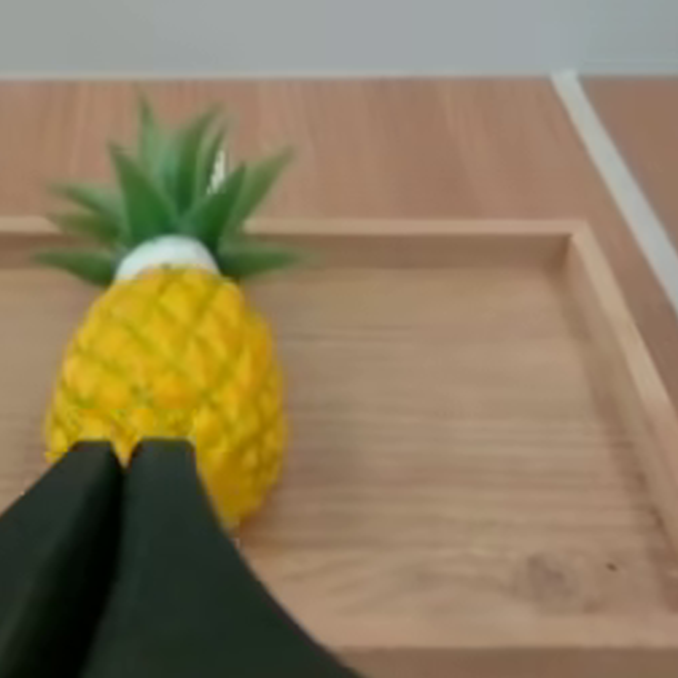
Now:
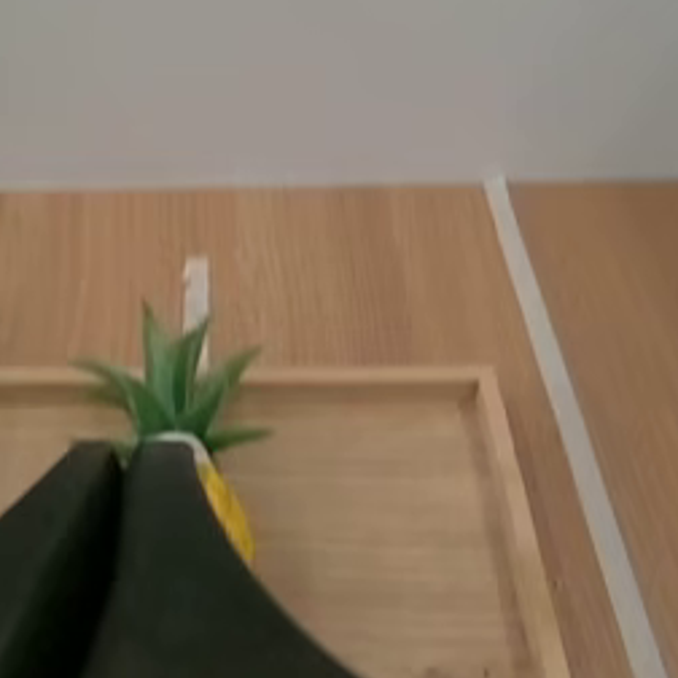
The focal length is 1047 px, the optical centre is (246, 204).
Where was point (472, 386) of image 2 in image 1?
[560, 241]
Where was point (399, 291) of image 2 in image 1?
[458, 171]
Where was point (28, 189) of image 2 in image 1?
[14, 80]
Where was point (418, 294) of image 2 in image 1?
[481, 175]
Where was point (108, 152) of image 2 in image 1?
[110, 30]
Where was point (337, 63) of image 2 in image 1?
out of view
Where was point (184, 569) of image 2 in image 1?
on the gripper
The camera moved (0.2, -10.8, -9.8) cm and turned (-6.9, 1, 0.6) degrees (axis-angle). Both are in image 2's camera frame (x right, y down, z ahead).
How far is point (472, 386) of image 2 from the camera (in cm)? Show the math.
Match in image 1: (560, 241)
Lens distortion: small
Corrected for the turn = (560, 241) rotated by (6.9, -1, -0.6) degrees = (541, 112)
Disparity in y = 112 - 386 = -274 px
Pixels from centre = 112 - 204 = -92 px
Depth = (focal length * move down - pixels from centre * move ahead) / disparity = (1047 * (-10.8) - (-92) * (-9.8)) / (-274) = (-11307.6 - 901.6) / (-274) = -12209.2 / (-274) = 44.6 cm
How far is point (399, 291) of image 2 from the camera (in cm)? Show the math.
Match in image 1: (458, 171)
Lens distortion: small
Corrected for the turn = (458, 171) rotated by (6.9, -1, -0.6) degrees = (440, 42)
Disparity in y = 42 - 291 = -249 px
Pixels from centre = 42 - 204 = -162 px
Depth = (focal length * move down - pixels from centre * move ahead) / disparity = (1047 * (-10.8) - (-162) * (-9.8)) / (-249) = (-11307.6 - 1587.6) / (-249) = -12895.2 / (-249) = 51.8 cm
